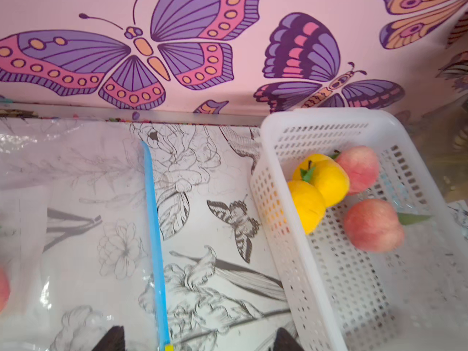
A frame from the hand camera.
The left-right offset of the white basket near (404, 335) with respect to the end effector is 30.9cm to the right.
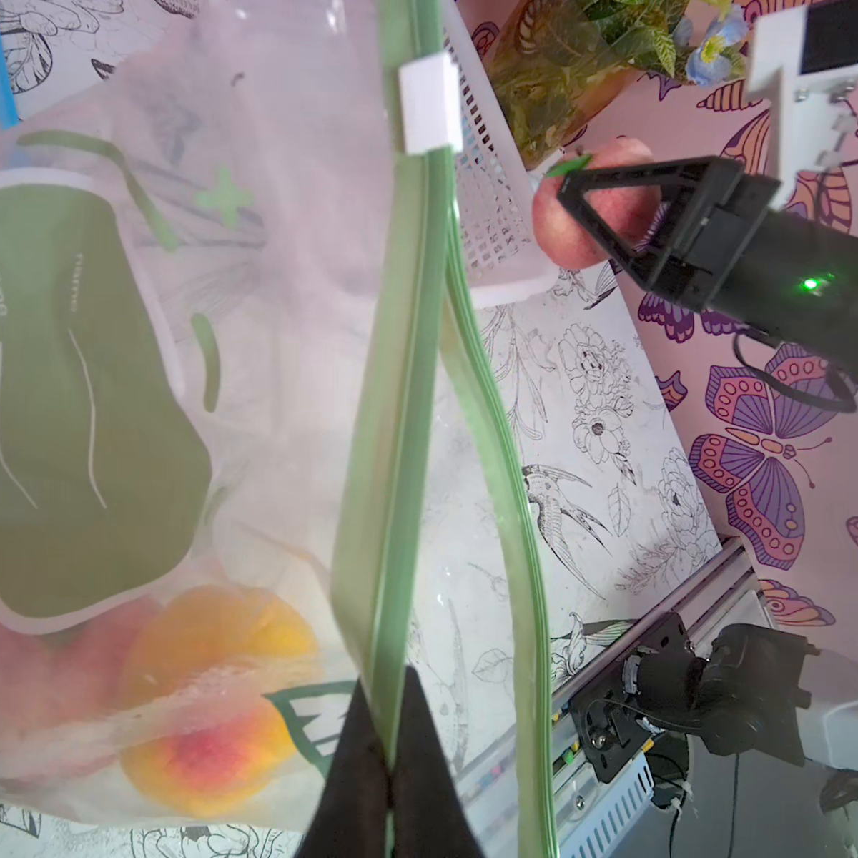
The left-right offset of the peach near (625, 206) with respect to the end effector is 13.4cm to the right.
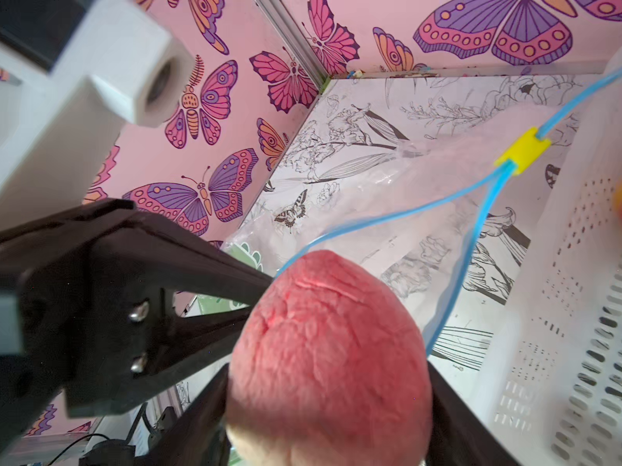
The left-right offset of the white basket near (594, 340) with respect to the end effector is 22.3cm to the right.
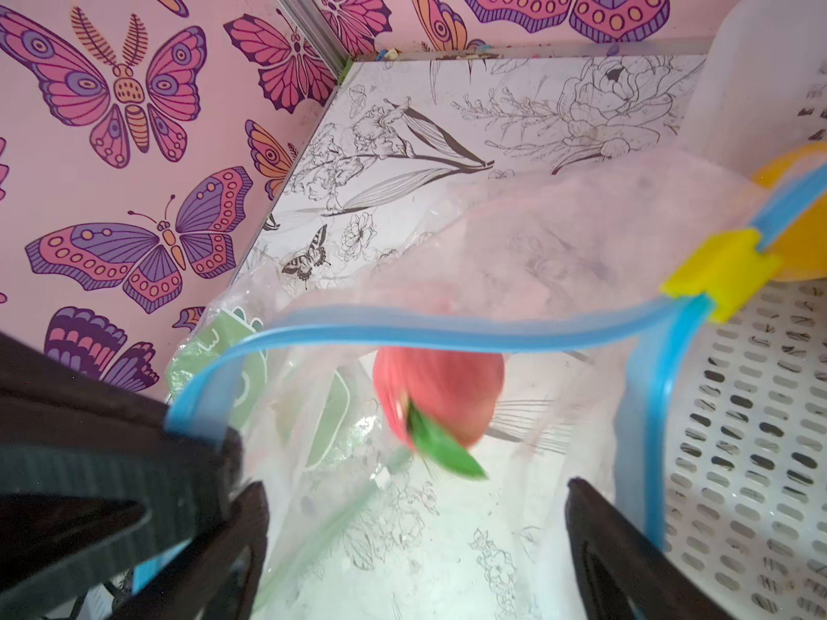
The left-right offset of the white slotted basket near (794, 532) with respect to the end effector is 20.9cm to the right.
